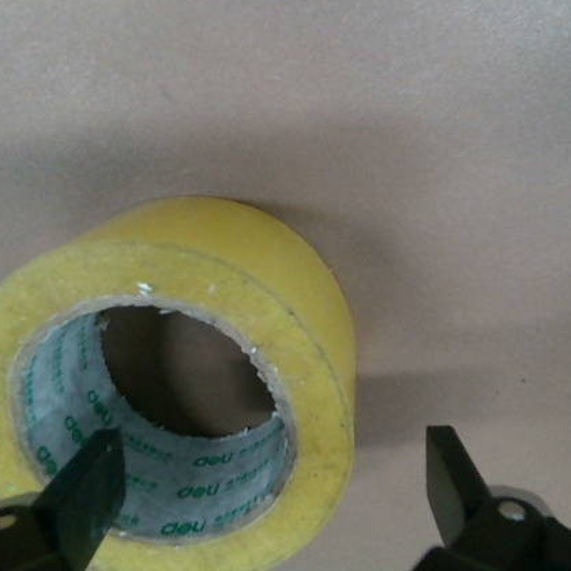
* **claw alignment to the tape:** 0.011 m to the left and 0.014 m down.
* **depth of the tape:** 0.154 m.
